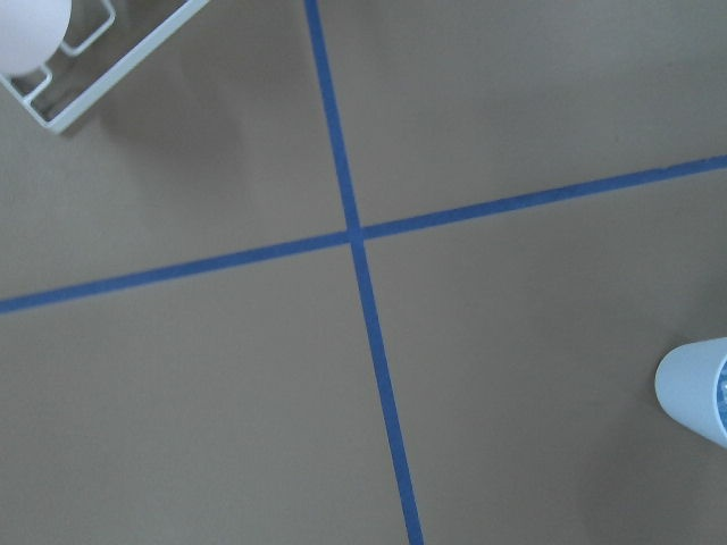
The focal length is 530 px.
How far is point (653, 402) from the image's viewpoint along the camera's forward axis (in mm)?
377

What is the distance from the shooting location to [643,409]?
14.84 inches

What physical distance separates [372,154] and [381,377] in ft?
0.538

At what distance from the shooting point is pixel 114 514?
0.373 meters

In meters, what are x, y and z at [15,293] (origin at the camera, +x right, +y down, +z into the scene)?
(-0.256, 0.013, 0.387)

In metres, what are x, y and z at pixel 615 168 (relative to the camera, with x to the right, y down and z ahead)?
(0.186, -0.080, 0.392)

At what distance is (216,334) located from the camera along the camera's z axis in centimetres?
38.3

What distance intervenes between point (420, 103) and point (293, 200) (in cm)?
12.0

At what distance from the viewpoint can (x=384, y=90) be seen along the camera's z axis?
1.307 feet

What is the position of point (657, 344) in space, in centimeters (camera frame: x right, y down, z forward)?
(21.1, 5.0, 38.1)

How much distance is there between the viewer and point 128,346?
38.3 centimetres

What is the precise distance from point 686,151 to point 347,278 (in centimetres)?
27.0

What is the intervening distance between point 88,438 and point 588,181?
1.344 feet

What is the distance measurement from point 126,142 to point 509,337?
318 mm

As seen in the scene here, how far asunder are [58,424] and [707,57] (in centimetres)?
55.2

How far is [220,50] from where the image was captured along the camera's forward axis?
401mm

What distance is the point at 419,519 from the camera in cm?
37.2

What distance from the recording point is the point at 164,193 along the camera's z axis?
1.287 feet
